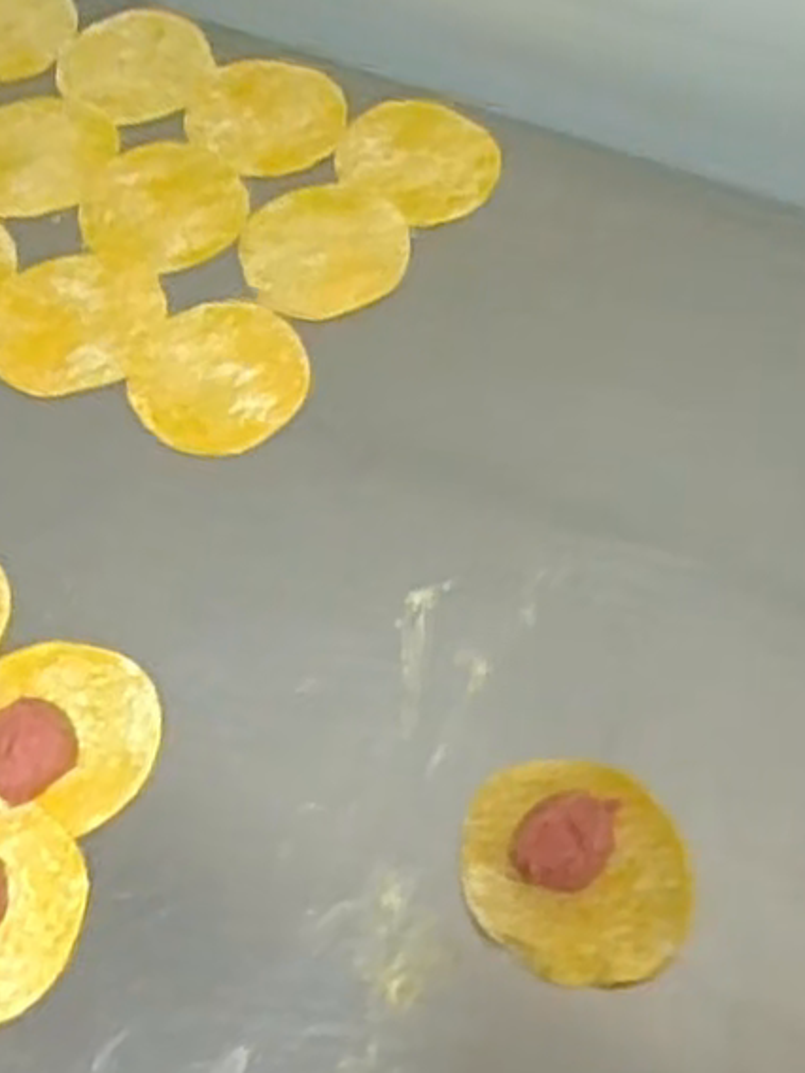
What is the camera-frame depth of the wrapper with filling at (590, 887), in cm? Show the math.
Edges: (459, 872), (694, 872)
True span parallel to the image plane ~ 8.6 cm
Span in pixels = 694 - 459 = 235 px
Focal length ~ 1360 px
Depth = focal length * true span / span in pixels = 1360 * 8.6 / 235 = 49.8 cm
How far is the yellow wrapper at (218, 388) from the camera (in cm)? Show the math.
Edges: (125, 381), (311, 381)
True span parallel to the image plane ~ 8.6 cm
Span in pixels = 311 - 125 = 186 px
Depth = focal length * true span / span in pixels = 1360 * 8.6 / 186 = 62.9 cm
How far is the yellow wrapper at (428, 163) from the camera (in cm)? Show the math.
Edges: (355, 118), (486, 202)
True span parallel to the image plane ~ 8.1 cm
Span in pixels = sqrt((486 - 355)**2 + (202 - 118)**2) = 156 px
Depth = focal length * true span / span in pixels = 1360 * 8.1 / 156 = 70.6 cm
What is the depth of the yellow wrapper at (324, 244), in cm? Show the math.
Edges: (238, 251), (411, 251)
True span parallel to the image plane ~ 8.6 cm
Span in pixels = 411 - 238 = 173 px
Depth = focal length * true span / span in pixels = 1360 * 8.6 / 173 = 67.6 cm
